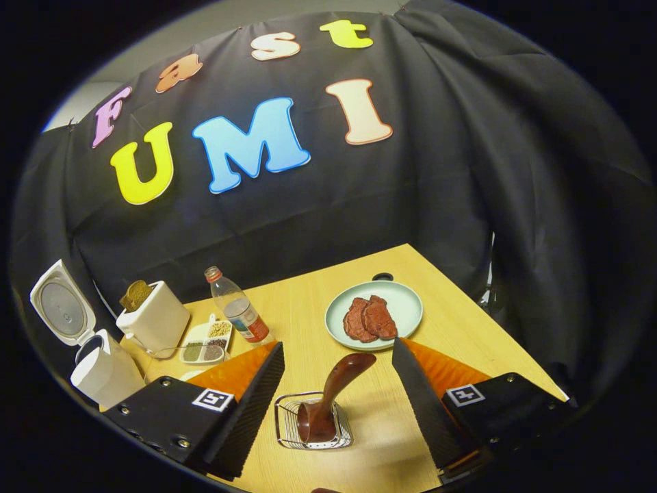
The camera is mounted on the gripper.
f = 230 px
### The pale green plate seen at (405, 304) and the spot at pixel (265, 261): which one is nearer to the camera?
the pale green plate seen at (405, 304)

### Distance of the white toaster seen at (155, 321) from the lens?
About 40.5 cm from the camera.

### The spot at pixel (420, 130) is less than 50 cm from camera, true? Return a boolean.
False

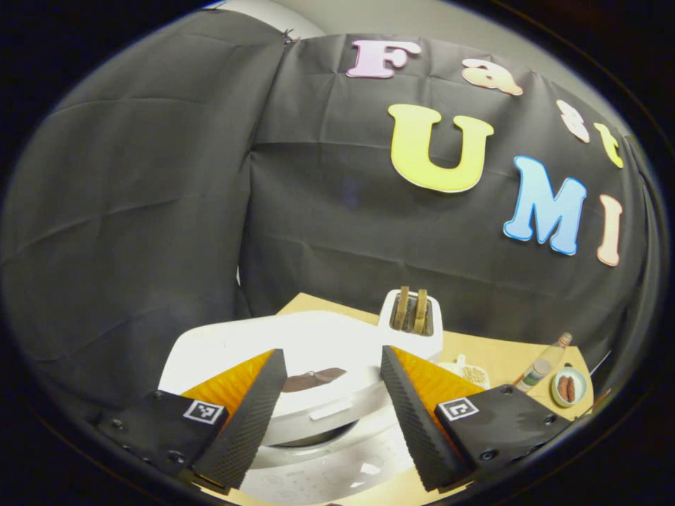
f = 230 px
### The spot at pixel (189, 288) and the white toaster seen at (410, 320): which one is nearer to the camera?
the white toaster seen at (410, 320)

### Distance of the spot at pixel (294, 143) from the lens?
About 71.1 cm from the camera.

### The spot at pixel (450, 231) is less than 90 cm from camera, true? Return a boolean.
True

